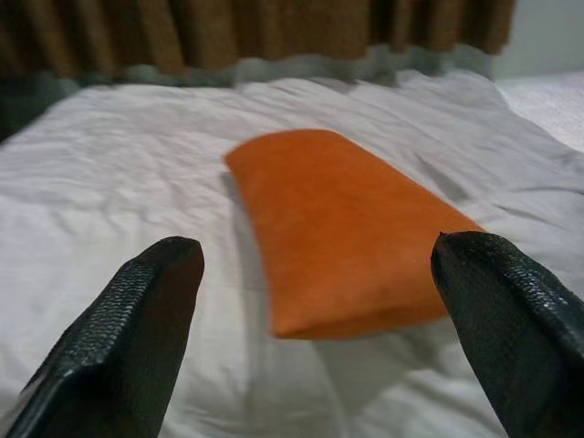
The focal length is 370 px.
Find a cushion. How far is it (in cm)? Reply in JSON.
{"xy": [348, 230], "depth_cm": 35.3}
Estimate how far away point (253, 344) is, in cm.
41.8
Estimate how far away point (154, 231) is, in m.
0.585
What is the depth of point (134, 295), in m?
0.068
